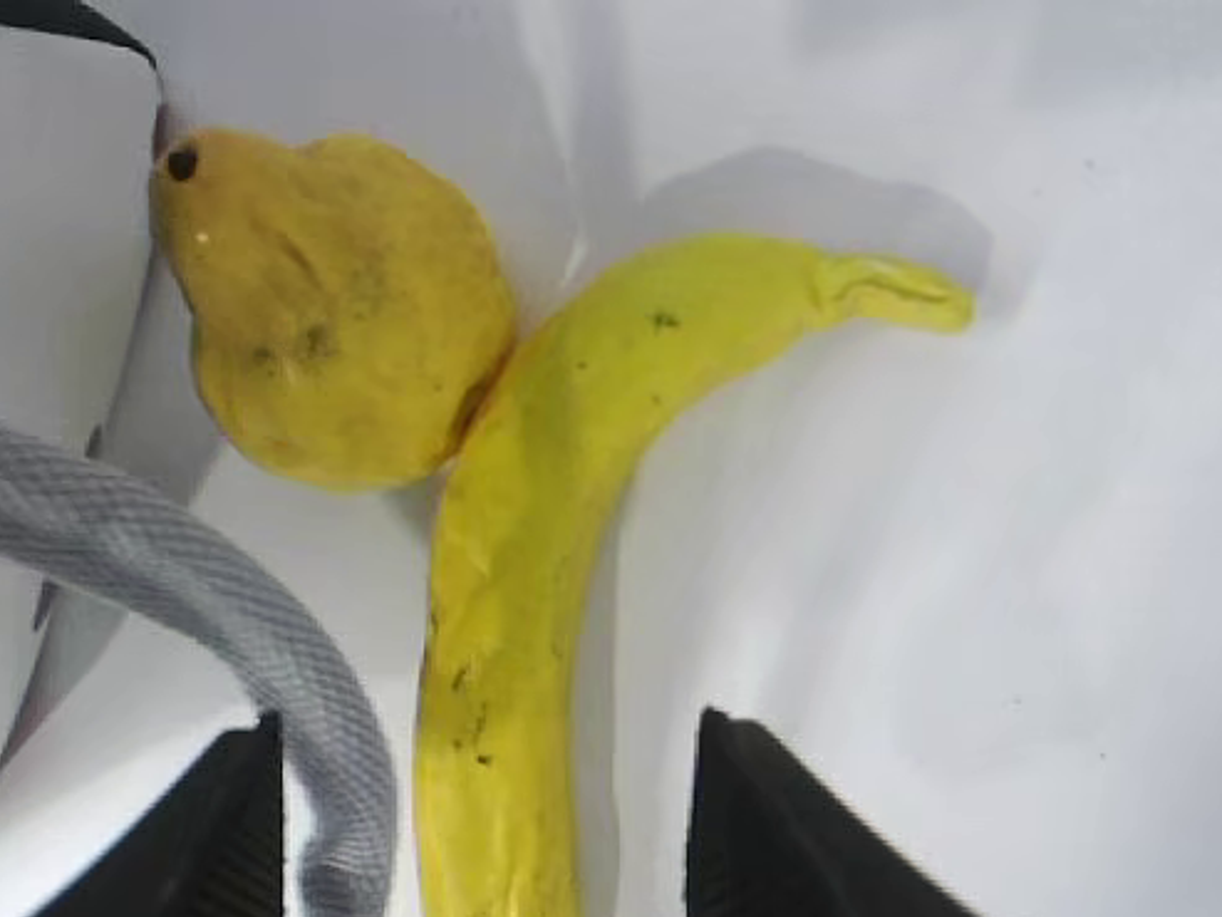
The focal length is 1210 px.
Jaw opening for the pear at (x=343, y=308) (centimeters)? 6.4
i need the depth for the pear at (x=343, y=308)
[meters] 0.229
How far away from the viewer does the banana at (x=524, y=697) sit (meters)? 0.241
